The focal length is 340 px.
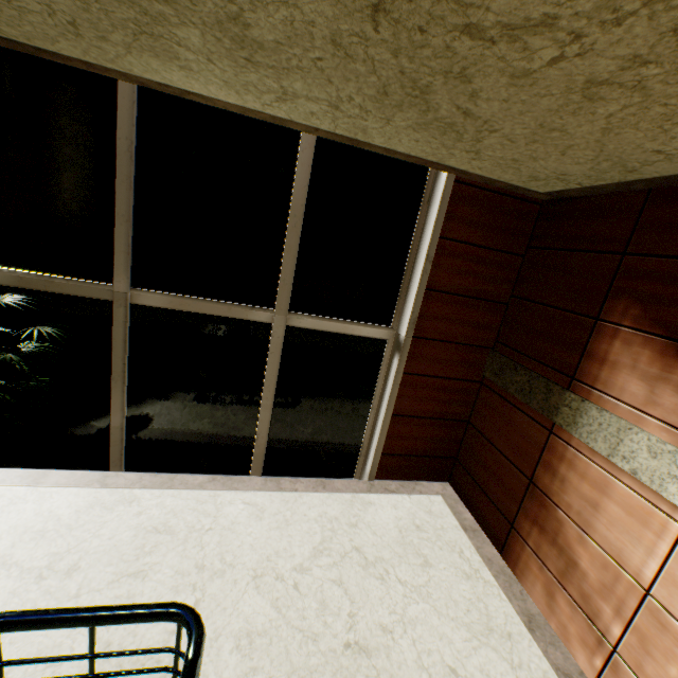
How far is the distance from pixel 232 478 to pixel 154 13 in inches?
139

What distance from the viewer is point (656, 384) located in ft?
7.20

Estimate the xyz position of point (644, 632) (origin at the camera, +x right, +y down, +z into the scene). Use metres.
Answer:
(1.88, 1.80, 2.08)

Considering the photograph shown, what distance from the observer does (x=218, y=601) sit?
236 centimetres

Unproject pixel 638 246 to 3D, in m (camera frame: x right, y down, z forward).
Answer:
(2.13, -0.66, 2.41)

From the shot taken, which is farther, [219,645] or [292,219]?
[292,219]

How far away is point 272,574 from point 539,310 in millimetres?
3219

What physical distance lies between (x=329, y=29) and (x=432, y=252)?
2146mm

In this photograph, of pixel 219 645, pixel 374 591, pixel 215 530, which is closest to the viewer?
pixel 219 645

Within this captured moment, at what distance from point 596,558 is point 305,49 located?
3585 millimetres

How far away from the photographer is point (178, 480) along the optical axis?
3.34 m

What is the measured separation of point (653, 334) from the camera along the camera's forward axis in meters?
2.25

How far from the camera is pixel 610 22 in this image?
1.03 meters

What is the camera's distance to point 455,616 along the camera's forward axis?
259 cm

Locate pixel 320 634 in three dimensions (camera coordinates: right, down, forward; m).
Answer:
(-0.13, 1.99, 2.29)

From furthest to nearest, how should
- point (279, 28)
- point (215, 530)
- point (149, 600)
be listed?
point (215, 530) → point (149, 600) → point (279, 28)

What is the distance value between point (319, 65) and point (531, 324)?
2.78m

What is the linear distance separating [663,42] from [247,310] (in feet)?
9.70

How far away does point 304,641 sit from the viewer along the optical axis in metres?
2.23

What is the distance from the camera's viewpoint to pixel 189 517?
2.96m

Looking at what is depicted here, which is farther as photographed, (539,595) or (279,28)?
(539,595)

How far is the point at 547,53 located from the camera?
4.01 ft
